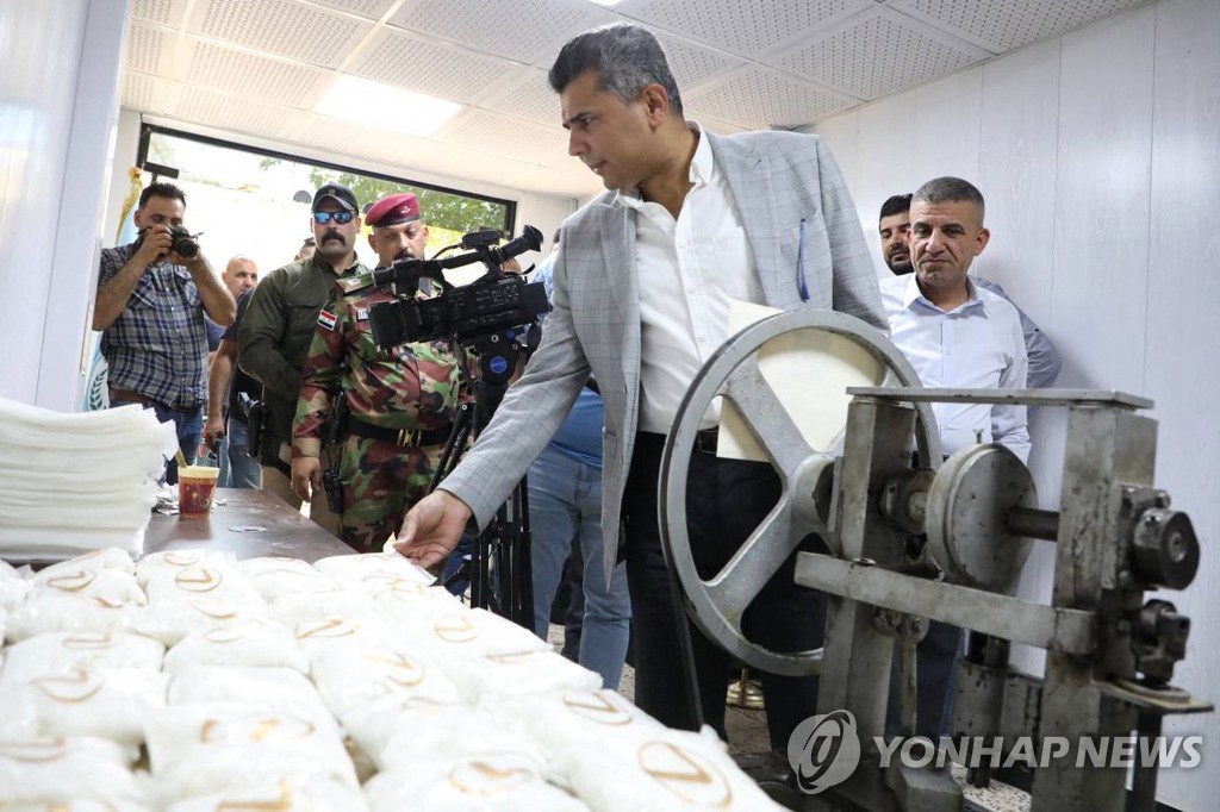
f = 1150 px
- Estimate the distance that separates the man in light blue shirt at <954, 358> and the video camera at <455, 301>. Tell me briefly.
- They're about 1.42 meters apart.
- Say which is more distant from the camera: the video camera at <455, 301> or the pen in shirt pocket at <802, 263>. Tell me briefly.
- The video camera is the farther one.
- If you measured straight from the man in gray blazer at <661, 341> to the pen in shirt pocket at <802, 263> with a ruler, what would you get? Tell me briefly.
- That's roughly 0.26 meters.
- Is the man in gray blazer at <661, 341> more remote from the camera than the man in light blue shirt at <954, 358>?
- No
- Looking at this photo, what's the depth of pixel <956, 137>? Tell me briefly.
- I'd estimate 4.18 meters.
